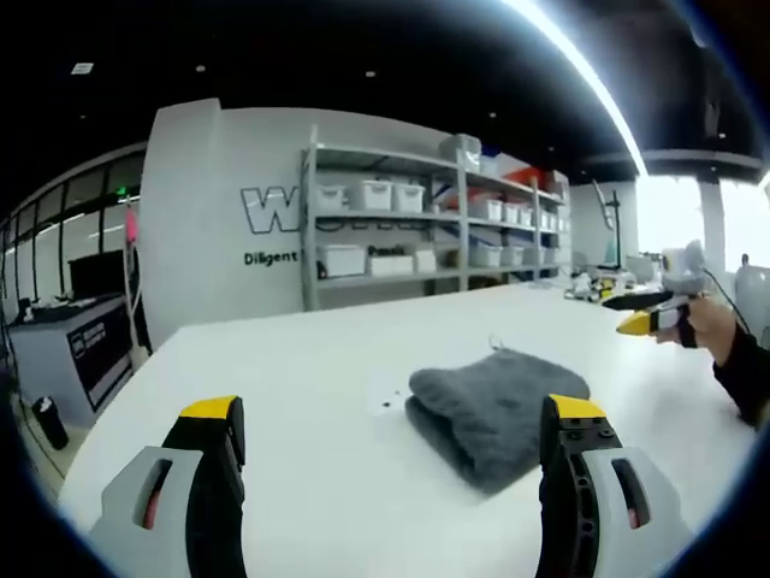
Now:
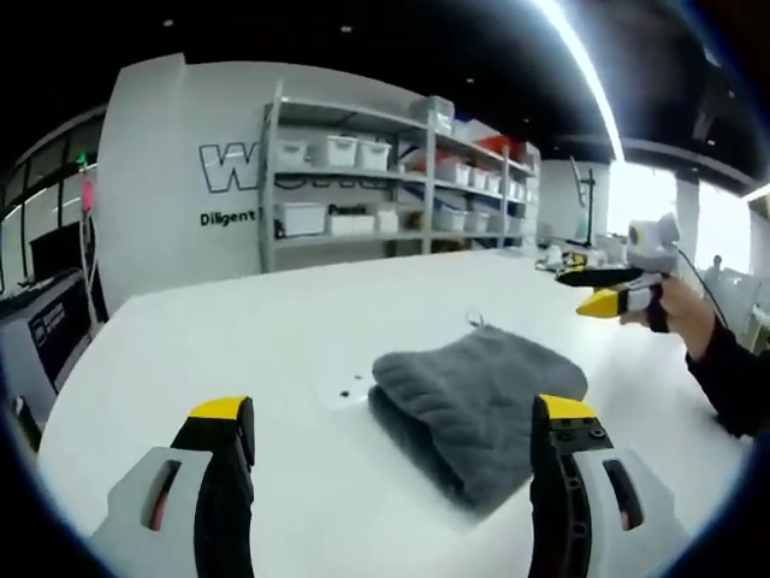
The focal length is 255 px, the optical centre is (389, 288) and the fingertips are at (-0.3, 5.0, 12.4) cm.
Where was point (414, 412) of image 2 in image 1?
[439, 410]
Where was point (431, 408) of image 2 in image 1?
[452, 407]
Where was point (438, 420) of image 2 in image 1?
[457, 415]
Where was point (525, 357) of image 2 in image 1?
[533, 370]
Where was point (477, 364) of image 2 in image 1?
[492, 376]
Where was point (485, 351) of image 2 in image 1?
[499, 367]
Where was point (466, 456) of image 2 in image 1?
[477, 441]
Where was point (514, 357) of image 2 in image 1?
[523, 370]
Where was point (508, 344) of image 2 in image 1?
[519, 362]
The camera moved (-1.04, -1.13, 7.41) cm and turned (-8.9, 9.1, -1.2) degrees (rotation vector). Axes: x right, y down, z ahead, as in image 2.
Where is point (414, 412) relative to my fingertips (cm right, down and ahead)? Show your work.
Same point in image 1: (439, 410)
Lens distortion: too large to triangulate
Depth by eye ~ 18.2 cm
Right of the camera ~ 1.9 cm
Down from the camera ~ 9.7 cm
From the fingertips = (right, down, depth) - fingertips = (1.9, 9.7, 18.2) - (-0.3, 5.0, 12.4) = (2.2, 4.7, 5.8) cm
Would the fingertips close on that exact spot? no
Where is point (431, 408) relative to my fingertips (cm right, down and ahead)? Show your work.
Same point in image 1: (452, 407)
Lens distortion: small
With the camera's turn undone = (452, 407) rotated by (8.9, -9.1, 1.2) degrees = (406, 360)
Shift in y = 360 - 408 = -48 px
Pixels from centre = 360 - 288 = 72 px
Depth = (focal length * move down - pixels from centre * move ahead) / shift = (255 * (-1.13) - 72 * 7.41) / (-48) = (-288.15 - 533.52) / (-48) = -821.67 / (-48) = 17.1 cm
Right of the camera ~ 3.1 cm
Down from the camera ~ 8.8 cm
From the fingertips = (right, down, depth) - fingertips = (3.1, 8.8, 17.1) - (-0.3, 5.0, 12.4) = (3.4, 3.8, 4.7) cm
Would the fingertips close on that exact spot? no
